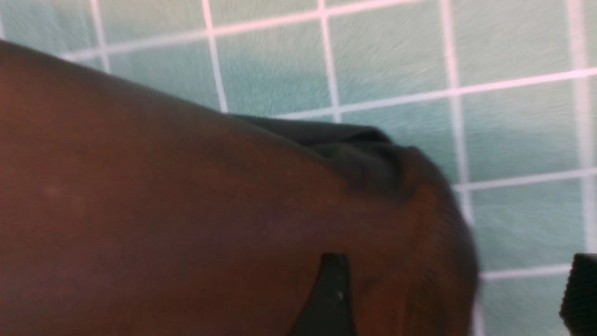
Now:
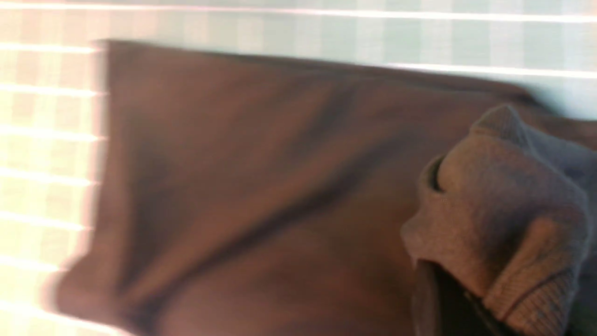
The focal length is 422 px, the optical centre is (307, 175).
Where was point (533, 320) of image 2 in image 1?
on the gripper
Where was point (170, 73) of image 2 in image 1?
out of view
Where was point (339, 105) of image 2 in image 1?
out of view
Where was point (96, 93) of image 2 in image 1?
out of view
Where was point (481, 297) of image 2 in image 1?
on the gripper
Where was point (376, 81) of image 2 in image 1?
out of view
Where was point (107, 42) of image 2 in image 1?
out of view
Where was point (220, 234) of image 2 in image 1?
out of view
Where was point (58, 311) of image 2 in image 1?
out of view
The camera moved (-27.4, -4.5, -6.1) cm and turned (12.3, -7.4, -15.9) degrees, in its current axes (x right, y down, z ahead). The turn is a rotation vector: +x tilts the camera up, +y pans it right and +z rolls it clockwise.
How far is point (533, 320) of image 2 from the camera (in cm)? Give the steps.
Same point in image 1: it moves with the camera, so can't triangulate
Depth ≈ 8.1 cm
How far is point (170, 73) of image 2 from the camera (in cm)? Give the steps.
Same point in image 1: out of view, so can't triangulate
Depth ≈ 35.1 cm
